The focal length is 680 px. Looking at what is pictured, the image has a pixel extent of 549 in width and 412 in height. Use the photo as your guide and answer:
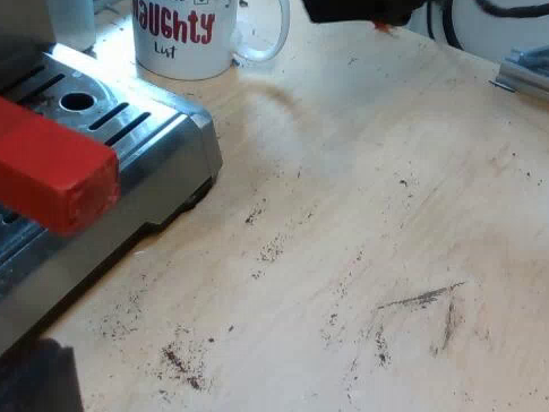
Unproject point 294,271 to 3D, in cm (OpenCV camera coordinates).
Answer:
(1.2, 3.9, 41.4)

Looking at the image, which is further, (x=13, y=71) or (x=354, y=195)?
(x=354, y=195)

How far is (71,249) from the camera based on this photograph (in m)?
0.349

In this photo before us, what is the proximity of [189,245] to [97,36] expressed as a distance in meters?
0.252

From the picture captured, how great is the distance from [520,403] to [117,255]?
0.241 m

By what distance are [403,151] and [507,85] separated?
0.160m

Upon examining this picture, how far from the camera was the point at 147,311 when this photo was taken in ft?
1.243

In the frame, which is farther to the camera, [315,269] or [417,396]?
[315,269]

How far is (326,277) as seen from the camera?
1.354 ft

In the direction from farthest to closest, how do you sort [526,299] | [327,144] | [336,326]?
[327,144] → [526,299] → [336,326]

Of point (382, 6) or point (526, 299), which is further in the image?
point (382, 6)

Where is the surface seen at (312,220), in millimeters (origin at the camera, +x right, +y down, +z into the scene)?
(25, 9, 450)

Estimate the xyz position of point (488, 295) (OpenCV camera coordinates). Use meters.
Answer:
(0.132, 0.056, 0.417)

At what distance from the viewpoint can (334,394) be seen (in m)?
0.352

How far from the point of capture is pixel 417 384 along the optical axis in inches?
14.27

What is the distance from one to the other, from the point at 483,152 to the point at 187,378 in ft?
1.003

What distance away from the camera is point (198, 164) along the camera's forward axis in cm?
43.1

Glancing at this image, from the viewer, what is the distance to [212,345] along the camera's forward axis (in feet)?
1.202

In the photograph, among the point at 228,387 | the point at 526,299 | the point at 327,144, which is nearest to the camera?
the point at 228,387

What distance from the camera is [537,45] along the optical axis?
2.292 ft

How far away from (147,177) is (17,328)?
10.5cm

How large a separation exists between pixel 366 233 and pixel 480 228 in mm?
83

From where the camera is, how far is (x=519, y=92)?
0.607 meters
